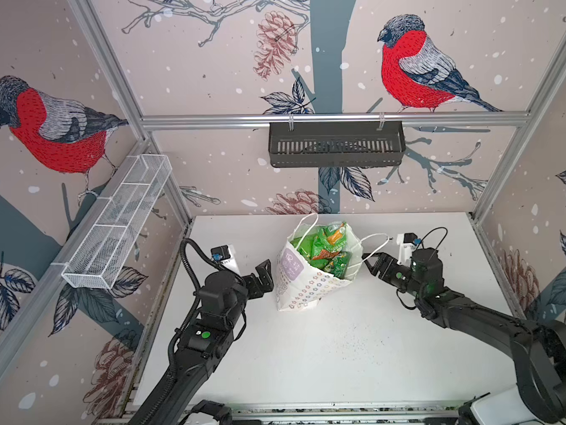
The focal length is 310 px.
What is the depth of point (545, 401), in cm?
44.0
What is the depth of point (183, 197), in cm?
119.4
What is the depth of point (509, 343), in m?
0.470
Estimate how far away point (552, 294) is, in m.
0.871
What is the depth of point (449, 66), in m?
0.855
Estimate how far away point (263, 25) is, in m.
0.786
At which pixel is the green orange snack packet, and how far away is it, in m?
(332, 239), 0.883 m
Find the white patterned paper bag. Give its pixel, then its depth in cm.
(314, 259), 87.5 cm
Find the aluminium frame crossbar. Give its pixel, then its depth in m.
(151, 120), 0.935 m
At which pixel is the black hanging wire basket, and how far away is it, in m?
(312, 144), 1.076 m
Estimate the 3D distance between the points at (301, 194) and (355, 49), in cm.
52.4
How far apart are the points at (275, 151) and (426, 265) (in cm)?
56.6
